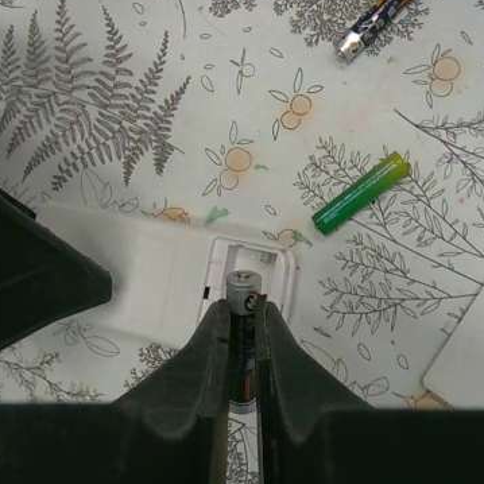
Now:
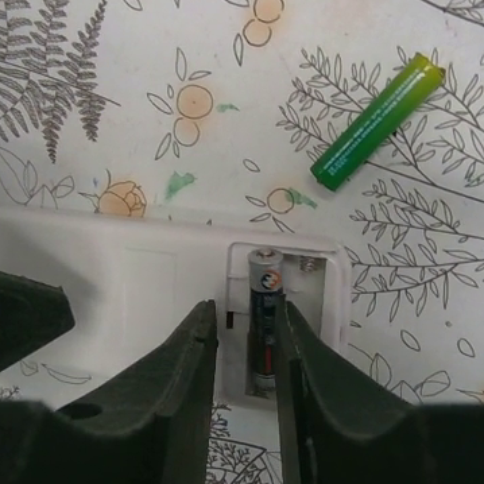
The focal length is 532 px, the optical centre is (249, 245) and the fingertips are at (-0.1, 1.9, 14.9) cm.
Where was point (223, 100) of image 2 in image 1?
[258, 161]
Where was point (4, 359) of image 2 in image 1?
[67, 310]
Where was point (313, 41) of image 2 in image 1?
[327, 132]
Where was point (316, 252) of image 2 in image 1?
[306, 279]
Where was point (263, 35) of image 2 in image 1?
[294, 123]
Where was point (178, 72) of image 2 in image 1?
[231, 137]
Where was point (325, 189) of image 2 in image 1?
[320, 233]
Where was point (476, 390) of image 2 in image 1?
[406, 394]
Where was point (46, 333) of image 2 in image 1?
[94, 300]
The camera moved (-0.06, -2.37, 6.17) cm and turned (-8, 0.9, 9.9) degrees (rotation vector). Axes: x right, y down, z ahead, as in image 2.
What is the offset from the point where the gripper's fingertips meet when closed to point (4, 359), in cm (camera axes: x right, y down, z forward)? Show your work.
In image 1: (67, 310)
Lens distortion: small
Corrected for the turn = (67, 310) rotated by (8, -0.9, -9.9) degrees = (67, 267)
Parallax in y = 267 - 359 = -92 px
Pixels from centre = 267 - 245 = 22 px
Depth = (focal length × move down - pixels from centre × move ahead) / parallax = (532 × (-2.37) - 22 × 6.17) / (-92) = (-1260.84 - 135.74) / (-92) = -1396.58 / (-92) = 15.2 cm
Right of the camera = (x - centre x) × depth / focal length = (4 - 249) × 15.2 / 532 = -7.0 cm
Down from the camera = (y - centre y) × depth / focal length = (359 - 245) × 15.2 / 532 = 3.3 cm
Offset = (right, down, depth) - fingertips = (-7.0, 3.3, 15.2) - (-0.1, 1.9, 14.9) = (-6.9, 1.4, 0.3) cm
Between the fingers? no
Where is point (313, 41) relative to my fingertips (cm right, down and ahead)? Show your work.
In image 1: (327, 132)
Lens distortion: small
Corrected for the turn = (327, 132) rotated by (8, -0.9, -9.9) degrees = (294, 40)
Parallax in x = 294 - 313 = -19 px
Pixels from centre = 294 - 249 = 45 px
Depth = (focal length × move right - pixels from centre × move ahead) / parallax = (532 × (-0.06) - 45 × 6.17) / (-19) = (-31.92 - 277.65) / (-19) = -309.57 / (-19) = 16.3 cm
Right of the camera = (x - centre x) × depth / focal length = (313 - 249) × 16.3 / 532 = 2.0 cm
Down from the camera = (y - centre y) × depth / focal length = (41 - 245) × 16.3 / 532 = -6.3 cm
Offset = (right, down, depth) - fingertips = (2.0, -6.3, 16.3) - (-0.1, 1.9, 14.9) = (2.1, -8.2, 1.4) cm
Between the fingers? no
